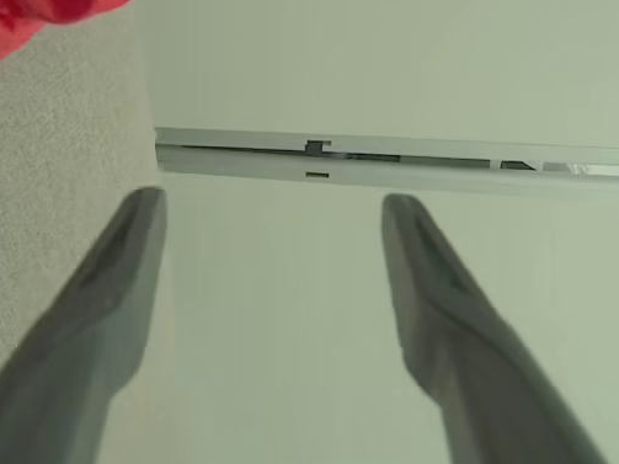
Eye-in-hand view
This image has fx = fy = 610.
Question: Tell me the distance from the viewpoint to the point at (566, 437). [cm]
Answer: Depth: 7.2 centimetres.

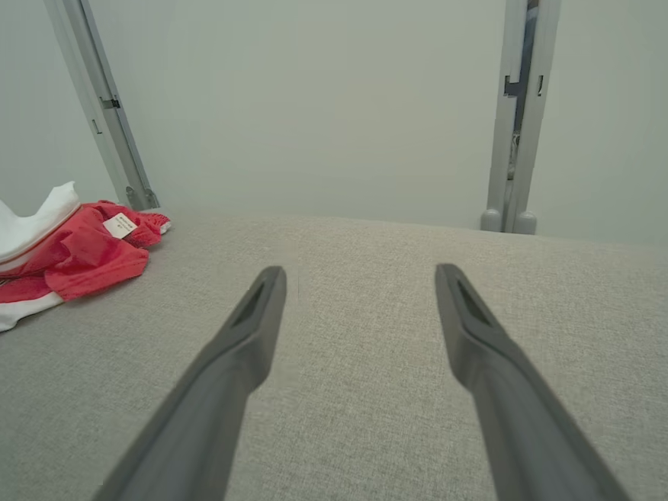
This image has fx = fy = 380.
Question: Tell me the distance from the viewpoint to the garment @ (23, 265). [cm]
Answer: Depth: 38.8 centimetres.

